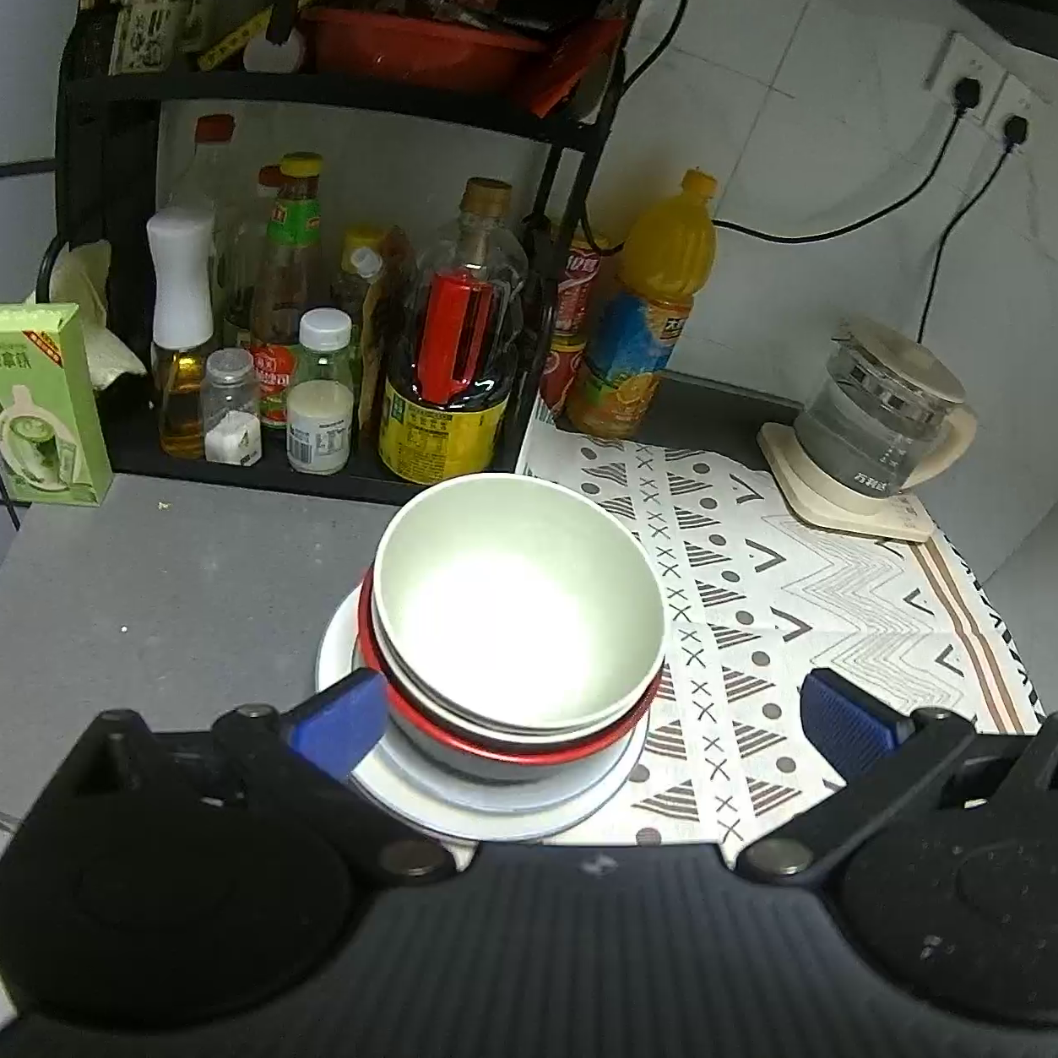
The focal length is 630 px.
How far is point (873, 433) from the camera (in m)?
0.587
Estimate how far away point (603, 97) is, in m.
0.338
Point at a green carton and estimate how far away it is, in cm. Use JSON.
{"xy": [67, 446], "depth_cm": 34.9}
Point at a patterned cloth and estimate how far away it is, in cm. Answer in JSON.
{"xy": [771, 599], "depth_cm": 53.9}
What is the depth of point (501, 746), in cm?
24.3
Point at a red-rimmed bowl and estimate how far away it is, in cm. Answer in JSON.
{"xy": [466, 755], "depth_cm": 25.1}
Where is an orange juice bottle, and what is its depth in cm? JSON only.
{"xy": [672, 240], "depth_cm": 51.1}
